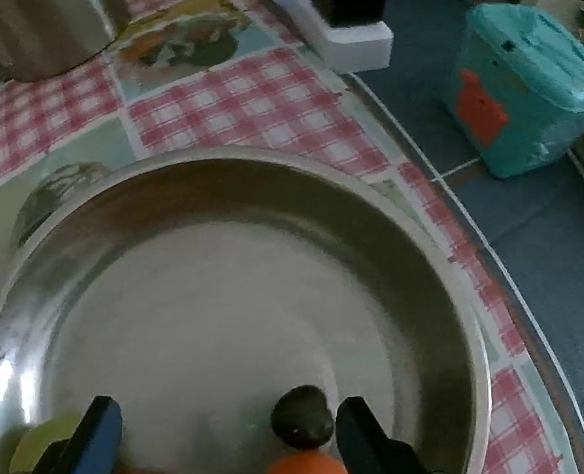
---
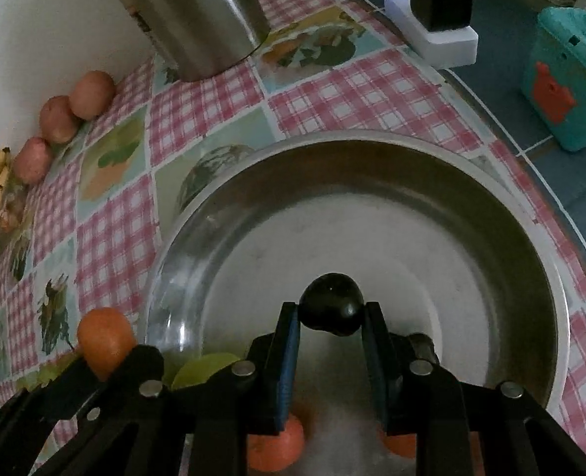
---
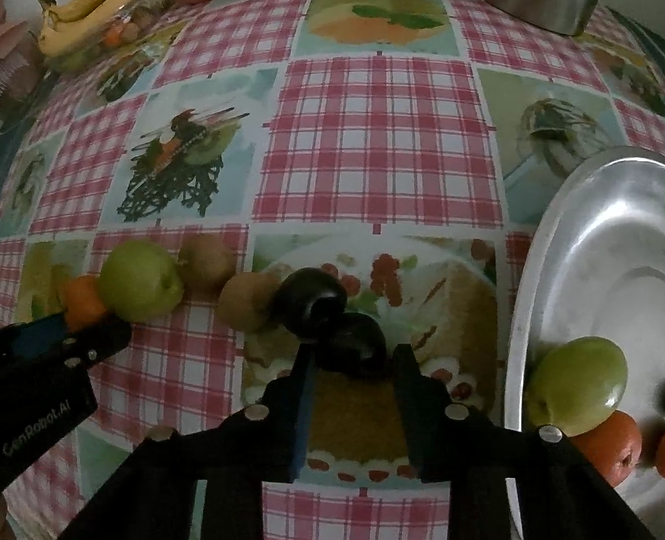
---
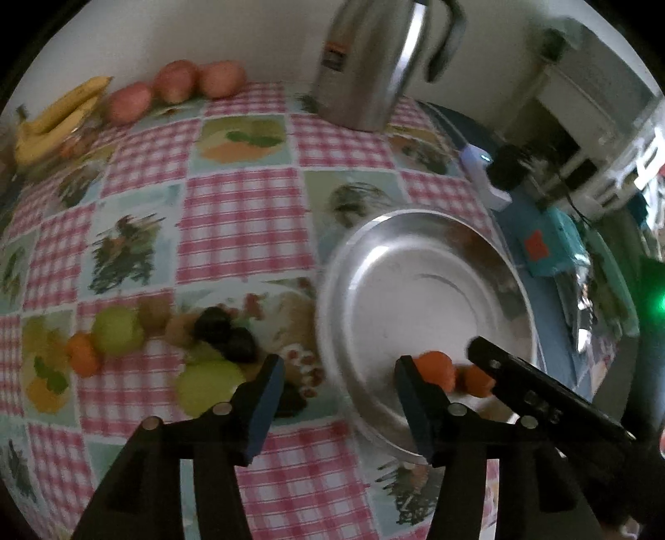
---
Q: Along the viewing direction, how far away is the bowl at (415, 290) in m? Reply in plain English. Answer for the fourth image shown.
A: I'd say 0.230 m.
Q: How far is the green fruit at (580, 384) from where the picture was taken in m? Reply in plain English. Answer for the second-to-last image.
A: 0.081 m.
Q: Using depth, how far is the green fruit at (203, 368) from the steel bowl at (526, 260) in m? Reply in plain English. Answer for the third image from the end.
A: Looks like 0.172 m.
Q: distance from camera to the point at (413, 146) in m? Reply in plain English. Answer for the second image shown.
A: It's roughly 0.145 m from the lens.
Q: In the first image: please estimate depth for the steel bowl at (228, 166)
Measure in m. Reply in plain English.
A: Roughly 0.187 m.
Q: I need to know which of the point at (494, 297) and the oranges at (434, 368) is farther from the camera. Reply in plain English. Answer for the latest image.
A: the point at (494, 297)
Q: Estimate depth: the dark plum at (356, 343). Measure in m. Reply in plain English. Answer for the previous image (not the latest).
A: Approximately 0.110 m.
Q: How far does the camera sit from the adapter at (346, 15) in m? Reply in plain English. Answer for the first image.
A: The adapter at (346, 15) sits about 0.231 m away.
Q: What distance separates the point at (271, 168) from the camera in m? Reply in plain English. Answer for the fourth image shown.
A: It's 0.241 m away.
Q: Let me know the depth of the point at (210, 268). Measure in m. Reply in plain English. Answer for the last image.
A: It's 0.192 m away.
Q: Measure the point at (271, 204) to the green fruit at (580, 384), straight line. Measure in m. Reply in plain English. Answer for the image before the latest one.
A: Around 0.155 m, point to point.
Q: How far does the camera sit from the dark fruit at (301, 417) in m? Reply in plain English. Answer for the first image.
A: The camera is 0.146 m from the dark fruit at (301, 417).
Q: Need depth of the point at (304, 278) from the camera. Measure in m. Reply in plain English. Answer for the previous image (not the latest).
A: 0.117 m or so.
